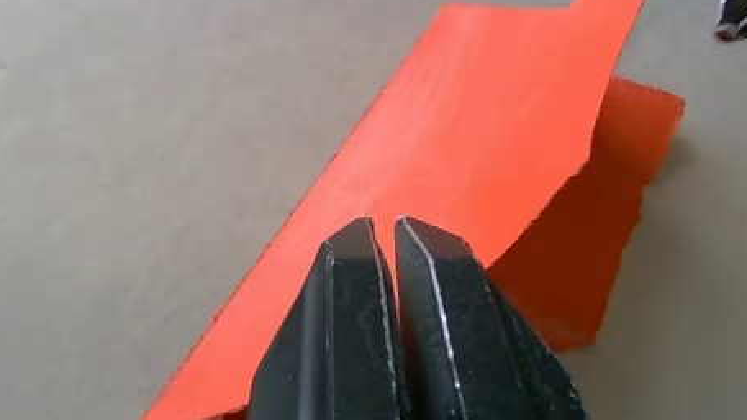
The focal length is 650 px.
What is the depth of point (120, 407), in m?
0.128
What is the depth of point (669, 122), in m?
0.177
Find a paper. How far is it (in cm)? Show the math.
Pixel: (459, 110)
Edge pixels: (344, 145), (595, 330)
Span in the image = √((595 − 344)² + (330 − 145)²) = 312 px
Real span ≈ 7.5 cm
Distance from the camera = focal length × real span / span in the image = 650 × 7.5 / 312 = 15.6 cm
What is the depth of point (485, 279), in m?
0.074
